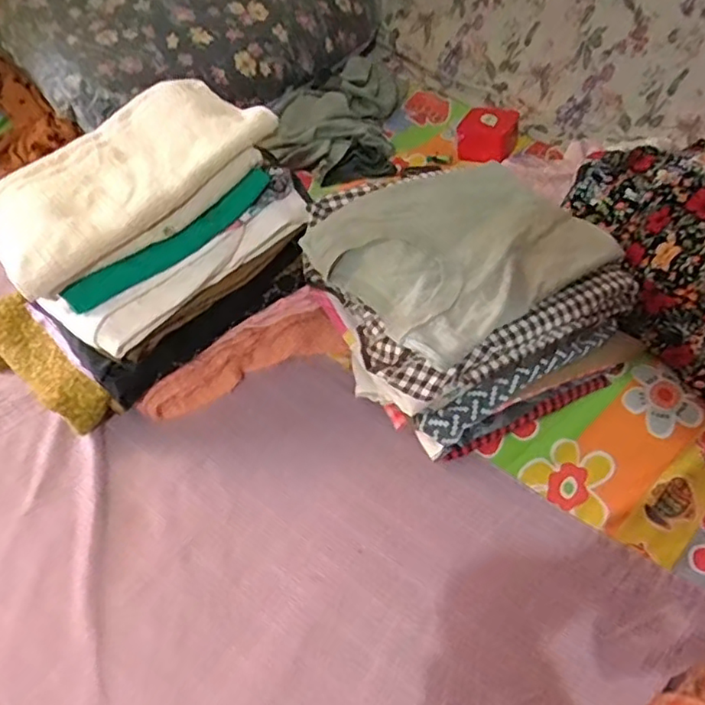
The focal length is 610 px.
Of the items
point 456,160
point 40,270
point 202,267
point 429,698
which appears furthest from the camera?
point 456,160

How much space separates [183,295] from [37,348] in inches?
9.20

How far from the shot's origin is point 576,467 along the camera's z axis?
2.358 ft

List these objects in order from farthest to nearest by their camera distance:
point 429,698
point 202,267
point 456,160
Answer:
1. point 456,160
2. point 202,267
3. point 429,698

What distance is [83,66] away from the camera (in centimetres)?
113.2

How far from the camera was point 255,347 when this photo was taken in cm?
81.2

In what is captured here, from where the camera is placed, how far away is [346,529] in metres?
0.673

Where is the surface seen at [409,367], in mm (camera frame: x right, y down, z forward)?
(59, 16, 621)

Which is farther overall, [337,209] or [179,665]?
[337,209]

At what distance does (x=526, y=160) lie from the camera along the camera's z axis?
1.104 metres

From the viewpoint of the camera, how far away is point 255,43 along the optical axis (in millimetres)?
1208

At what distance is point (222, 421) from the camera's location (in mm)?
777

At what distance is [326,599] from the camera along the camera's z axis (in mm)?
626

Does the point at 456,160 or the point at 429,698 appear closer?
the point at 429,698

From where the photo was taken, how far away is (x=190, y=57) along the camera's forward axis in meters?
1.141

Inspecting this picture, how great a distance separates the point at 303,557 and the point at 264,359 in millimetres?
276

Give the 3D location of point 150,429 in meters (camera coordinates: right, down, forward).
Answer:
(-0.252, 0.097, 0.775)

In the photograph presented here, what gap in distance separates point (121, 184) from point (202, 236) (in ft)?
0.331

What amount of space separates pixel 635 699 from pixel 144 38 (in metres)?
1.253

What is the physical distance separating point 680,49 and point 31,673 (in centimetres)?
134.4

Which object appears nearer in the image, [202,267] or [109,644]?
[109,644]

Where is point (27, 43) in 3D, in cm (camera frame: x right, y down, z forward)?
(-61.7, -58.7, 121.1)

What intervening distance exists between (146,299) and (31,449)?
0.252m
